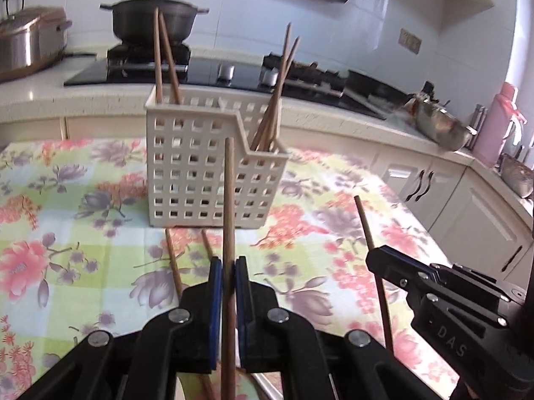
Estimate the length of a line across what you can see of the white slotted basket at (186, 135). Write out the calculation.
Real size ≈ 14.0 cm
Edges: (147, 158), (287, 158)
Apparent size = 287 − 147 = 140 px
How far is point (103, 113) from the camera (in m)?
0.405
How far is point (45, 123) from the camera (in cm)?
39.8
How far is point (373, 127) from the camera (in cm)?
52.5
